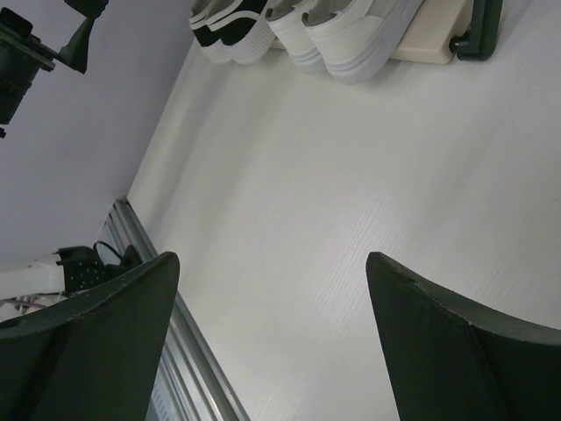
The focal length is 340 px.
I want to know how far the spot at pixel [501, 248] is from the camera. Report lengths in centimetres. Digits only.
=> 26.9
From the camera, how far is the spot at pixel [16, 159]? Report lengths in centimetres. Digits only.
=> 75.0
Distance of the spot at pixel [317, 49] relative to the spot at pixel [198, 297]? Report lengths in centimetres. Digits only.
=> 39.8
For the log: distance between the spot at pixel [453, 132] and the spot at pixel [501, 248]? Report lengths in centimetres. Digits only.
=> 11.4
